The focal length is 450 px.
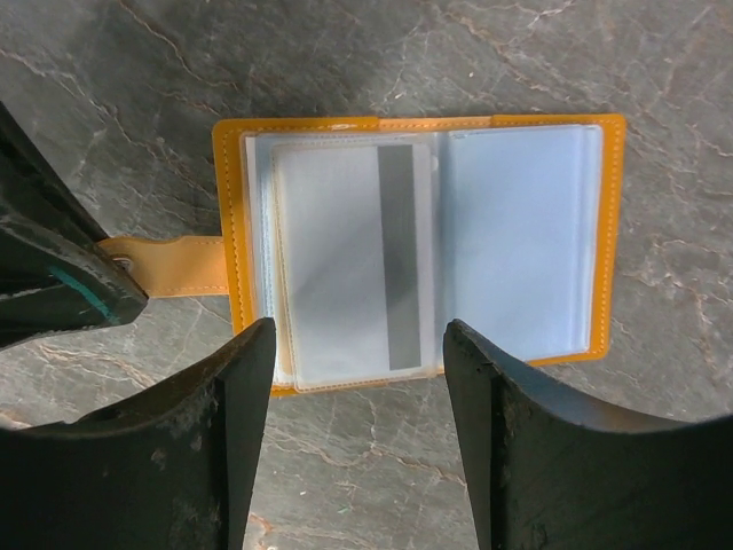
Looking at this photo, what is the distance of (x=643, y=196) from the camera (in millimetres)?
190

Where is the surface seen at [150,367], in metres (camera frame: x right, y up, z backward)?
(-0.085, -0.036, -0.177)

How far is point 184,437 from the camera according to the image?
2.94 inches

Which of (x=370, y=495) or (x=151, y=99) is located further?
(x=370, y=495)

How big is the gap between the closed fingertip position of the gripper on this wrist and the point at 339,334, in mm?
26

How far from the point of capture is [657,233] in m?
0.195

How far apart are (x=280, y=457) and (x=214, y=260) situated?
0.094 m

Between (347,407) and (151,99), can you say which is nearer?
(151,99)

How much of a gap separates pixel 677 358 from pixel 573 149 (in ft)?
0.382

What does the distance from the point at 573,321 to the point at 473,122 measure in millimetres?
94

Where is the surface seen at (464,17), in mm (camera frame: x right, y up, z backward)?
(37, 95, -163)

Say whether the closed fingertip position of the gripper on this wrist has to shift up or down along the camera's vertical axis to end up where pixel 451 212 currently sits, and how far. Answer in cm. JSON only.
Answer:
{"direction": "up", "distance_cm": 4.2}

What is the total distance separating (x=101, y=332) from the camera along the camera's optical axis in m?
0.171

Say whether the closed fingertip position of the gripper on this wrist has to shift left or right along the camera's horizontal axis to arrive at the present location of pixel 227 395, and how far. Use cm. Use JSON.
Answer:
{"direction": "left", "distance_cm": 2.8}

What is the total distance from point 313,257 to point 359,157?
1.55 inches

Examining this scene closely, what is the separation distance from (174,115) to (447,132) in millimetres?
99

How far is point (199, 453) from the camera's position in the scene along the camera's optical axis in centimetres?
8.2

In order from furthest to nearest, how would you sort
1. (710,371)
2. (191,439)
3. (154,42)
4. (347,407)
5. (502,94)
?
(710,371) > (347,407) > (502,94) > (154,42) > (191,439)

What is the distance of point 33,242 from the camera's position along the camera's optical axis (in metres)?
0.086

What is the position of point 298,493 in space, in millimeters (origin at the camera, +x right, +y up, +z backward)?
(-30, -97, -200)

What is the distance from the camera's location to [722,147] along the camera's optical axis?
19.0 centimetres

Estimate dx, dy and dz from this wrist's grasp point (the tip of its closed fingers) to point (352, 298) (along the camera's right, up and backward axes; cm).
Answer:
(-0.3, 0.9, -2.1)

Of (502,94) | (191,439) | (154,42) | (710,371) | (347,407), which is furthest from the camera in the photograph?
(710,371)

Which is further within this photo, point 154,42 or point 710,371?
point 710,371

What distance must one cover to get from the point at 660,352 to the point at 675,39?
13.5 centimetres

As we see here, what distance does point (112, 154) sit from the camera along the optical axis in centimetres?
15.7

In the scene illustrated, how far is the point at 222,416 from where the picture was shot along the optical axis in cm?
9.4
